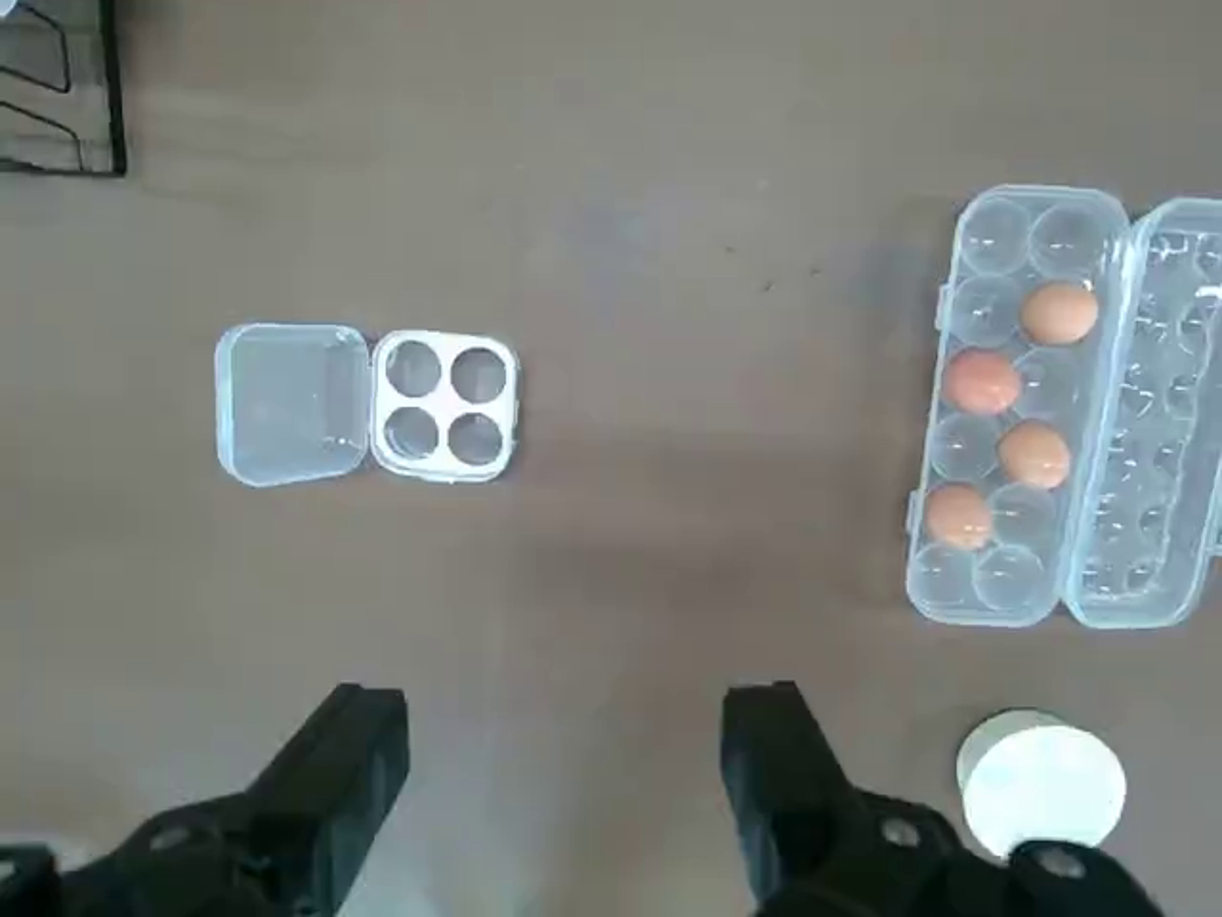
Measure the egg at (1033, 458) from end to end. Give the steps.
Actual span ≈ 4.2 cm
Edge pixels: (1025, 481), (1046, 424)
Span in the image = √((1046 - 1025)² + (481 - 424)²) = 61 px
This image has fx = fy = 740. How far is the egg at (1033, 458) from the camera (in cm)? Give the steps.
Distance from the camera = focal length · actual span / span in the image = 740 · 4.2 / 61 = 51.0 cm
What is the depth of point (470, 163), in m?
0.52
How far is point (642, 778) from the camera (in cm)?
61.3
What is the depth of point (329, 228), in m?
0.53
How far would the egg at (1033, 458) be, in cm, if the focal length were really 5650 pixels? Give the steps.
Distance from the camera = focal length · actual span / span in the image = 5650 · 4.2 / 61 = 389.0 cm
